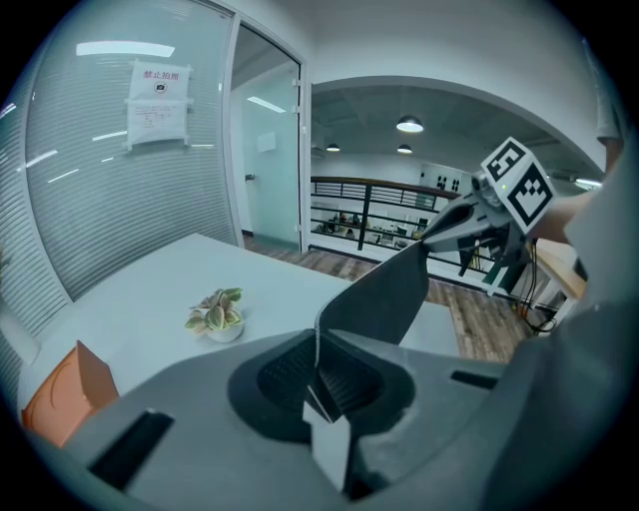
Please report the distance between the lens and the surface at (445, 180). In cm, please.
388.6 cm
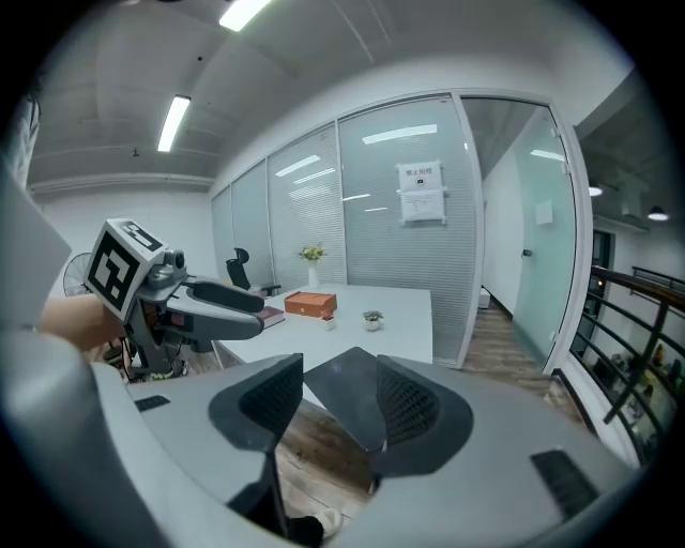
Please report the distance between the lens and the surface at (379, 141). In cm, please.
108.5 cm
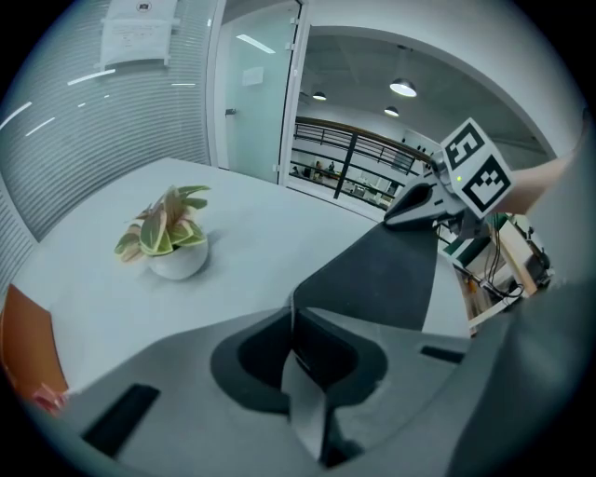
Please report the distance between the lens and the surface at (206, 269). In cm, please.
13.1 cm
